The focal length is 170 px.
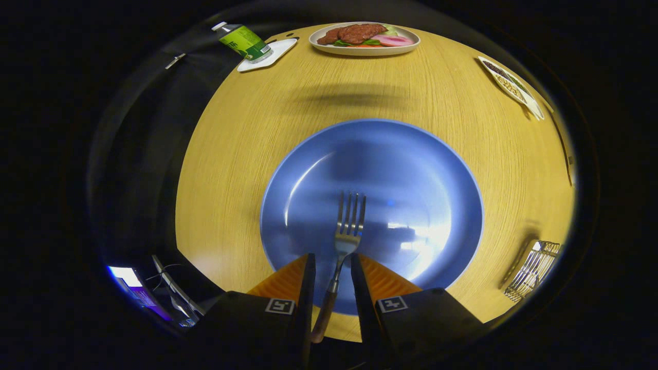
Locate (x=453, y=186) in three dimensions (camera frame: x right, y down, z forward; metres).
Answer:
(0.112, -0.006, 0.127)

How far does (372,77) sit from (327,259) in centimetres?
26.2

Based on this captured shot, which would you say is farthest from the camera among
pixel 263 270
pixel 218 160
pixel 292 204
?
pixel 218 160

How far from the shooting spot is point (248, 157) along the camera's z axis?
210 mm

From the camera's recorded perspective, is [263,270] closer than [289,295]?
No

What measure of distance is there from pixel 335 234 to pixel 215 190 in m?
0.212

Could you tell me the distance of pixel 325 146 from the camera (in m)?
0.156

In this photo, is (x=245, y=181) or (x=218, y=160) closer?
(x=245, y=181)

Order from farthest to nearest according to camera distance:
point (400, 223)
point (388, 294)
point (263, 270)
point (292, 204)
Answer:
point (263, 270)
point (292, 204)
point (400, 223)
point (388, 294)

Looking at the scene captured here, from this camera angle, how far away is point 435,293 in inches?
2.32

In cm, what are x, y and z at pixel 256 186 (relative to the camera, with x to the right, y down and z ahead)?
(-9.9, -0.8, 20.2)

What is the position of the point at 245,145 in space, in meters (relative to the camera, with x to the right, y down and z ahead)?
(-0.128, -0.077, 0.214)

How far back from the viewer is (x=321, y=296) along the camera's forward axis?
0.140 metres

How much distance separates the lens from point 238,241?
0.207 meters

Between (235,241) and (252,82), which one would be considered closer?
(235,241)

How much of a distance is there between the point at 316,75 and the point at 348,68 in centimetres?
5.1

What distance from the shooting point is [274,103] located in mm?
208

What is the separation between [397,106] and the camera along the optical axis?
0.527 ft

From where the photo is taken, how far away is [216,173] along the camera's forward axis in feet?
0.751

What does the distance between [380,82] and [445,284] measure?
0.895 ft

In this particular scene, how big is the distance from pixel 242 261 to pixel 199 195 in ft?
0.544

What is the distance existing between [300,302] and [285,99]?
26.3 centimetres

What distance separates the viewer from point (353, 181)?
158 millimetres
